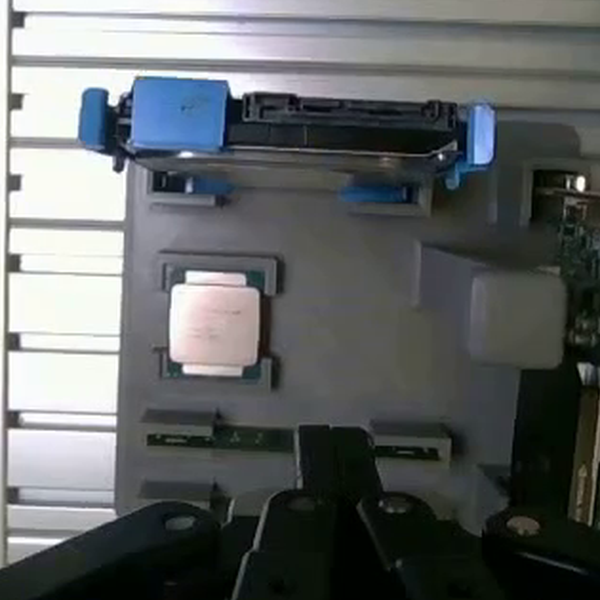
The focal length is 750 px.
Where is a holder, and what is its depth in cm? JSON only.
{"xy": [364, 326], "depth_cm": 36.4}
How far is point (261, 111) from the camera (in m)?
0.214
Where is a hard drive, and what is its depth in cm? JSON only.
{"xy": [290, 128], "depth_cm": 21.4}
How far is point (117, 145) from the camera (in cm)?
22.2
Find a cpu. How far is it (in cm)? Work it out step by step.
Pixel: (214, 326)
Endpoints: (168, 330), (260, 330)
Span in pixels = 260 - 168 = 92 px
Physical span ≈ 4.3 cm
Depth = focal length * physical span / span in pixels = 750 * 4.3 / 92 = 35.1 cm
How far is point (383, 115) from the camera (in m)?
0.213
